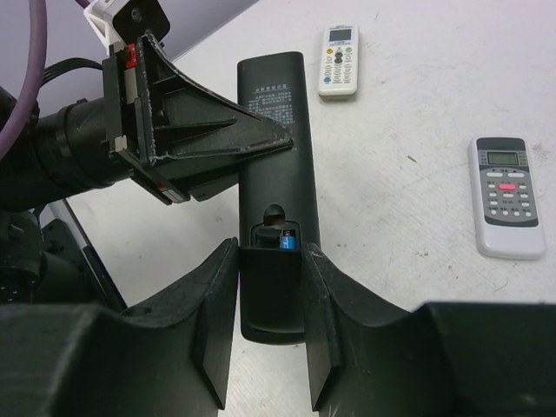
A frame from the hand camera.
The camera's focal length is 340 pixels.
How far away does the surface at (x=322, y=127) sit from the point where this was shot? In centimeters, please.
Approx. 43.0 centimeters.
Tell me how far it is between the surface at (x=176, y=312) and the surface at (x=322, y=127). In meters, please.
Approx. 0.386 meters.
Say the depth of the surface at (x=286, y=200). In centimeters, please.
Approx. 19.6 centimeters.
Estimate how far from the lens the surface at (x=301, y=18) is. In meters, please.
Approx. 0.535 meters.
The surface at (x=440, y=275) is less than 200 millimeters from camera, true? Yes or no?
No.
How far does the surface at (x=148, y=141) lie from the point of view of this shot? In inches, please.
Approx. 7.6 inches.
